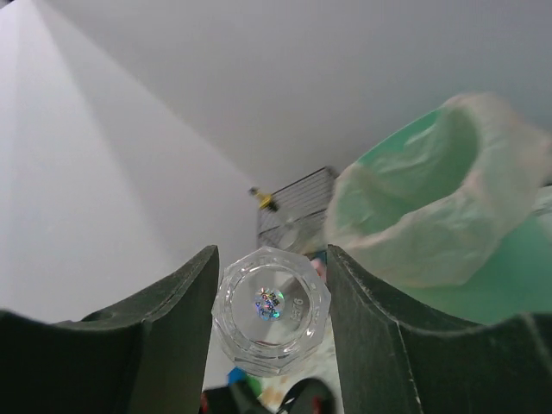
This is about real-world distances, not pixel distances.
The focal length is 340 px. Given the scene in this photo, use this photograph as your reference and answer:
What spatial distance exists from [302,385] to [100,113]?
2.491 ft

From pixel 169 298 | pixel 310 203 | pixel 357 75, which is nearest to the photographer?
pixel 169 298

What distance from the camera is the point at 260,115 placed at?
761mm

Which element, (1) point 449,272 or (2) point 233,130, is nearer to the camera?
(1) point 449,272

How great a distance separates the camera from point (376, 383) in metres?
0.071

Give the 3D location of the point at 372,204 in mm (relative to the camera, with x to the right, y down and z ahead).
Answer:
(154, -10, 545)

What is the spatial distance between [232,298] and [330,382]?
1.940 feet

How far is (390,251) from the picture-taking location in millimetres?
373

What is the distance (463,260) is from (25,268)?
779 millimetres

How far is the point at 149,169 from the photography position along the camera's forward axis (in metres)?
0.845

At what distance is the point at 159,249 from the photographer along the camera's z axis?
2.712 feet

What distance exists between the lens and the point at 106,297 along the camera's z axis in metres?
0.748

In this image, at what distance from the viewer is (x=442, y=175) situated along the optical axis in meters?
0.510

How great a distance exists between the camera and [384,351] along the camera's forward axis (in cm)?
6.6

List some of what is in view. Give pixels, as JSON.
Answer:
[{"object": "glass", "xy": [272, 310]}]

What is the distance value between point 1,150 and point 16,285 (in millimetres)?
277

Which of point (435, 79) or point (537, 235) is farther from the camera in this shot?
point (435, 79)

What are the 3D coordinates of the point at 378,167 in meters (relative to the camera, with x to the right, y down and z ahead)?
(0.165, -0.070, 0.550)
